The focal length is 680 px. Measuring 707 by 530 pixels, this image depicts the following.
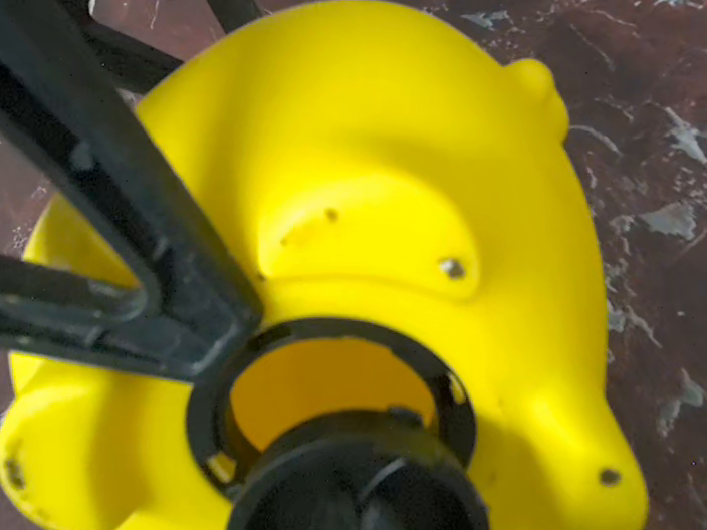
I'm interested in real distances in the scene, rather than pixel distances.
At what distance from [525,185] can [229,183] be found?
0.146 feet

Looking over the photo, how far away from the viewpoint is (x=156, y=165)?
0.081 m

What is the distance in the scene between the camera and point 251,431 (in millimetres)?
113

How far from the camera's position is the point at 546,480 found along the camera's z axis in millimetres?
104

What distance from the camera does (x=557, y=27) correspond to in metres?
0.224

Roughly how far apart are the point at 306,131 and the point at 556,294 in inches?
1.69

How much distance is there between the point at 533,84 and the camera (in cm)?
12.7

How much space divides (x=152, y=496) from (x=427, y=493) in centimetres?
4.6

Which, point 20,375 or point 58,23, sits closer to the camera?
point 58,23

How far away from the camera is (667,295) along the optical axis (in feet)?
0.610

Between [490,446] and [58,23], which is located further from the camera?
[490,446]

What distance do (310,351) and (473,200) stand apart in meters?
0.032

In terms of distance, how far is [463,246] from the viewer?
0.268 ft

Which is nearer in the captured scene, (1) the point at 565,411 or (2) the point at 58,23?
(2) the point at 58,23

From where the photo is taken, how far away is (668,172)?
196 mm

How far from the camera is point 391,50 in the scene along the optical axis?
0.347ft

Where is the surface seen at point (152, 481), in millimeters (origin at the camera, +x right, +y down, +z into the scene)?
(-32, 30, 113)

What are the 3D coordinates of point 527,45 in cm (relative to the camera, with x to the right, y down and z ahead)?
(6.0, -7.1, 22.6)

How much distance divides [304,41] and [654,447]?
0.130 meters

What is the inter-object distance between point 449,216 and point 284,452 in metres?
0.037

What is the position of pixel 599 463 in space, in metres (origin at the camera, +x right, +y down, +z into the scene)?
(0.034, 0.025, 0.099)
